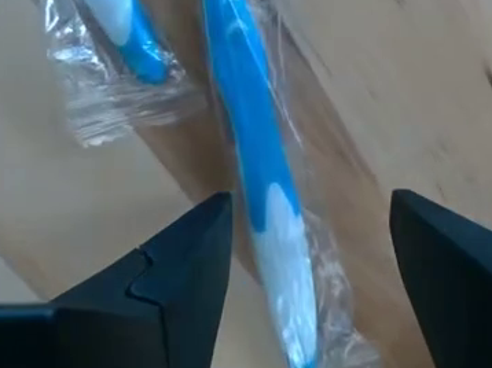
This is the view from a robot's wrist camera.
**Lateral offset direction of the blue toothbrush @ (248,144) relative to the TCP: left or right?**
left

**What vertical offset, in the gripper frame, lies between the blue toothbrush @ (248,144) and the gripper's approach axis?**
up 17 mm

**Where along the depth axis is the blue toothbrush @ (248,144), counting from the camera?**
100 mm

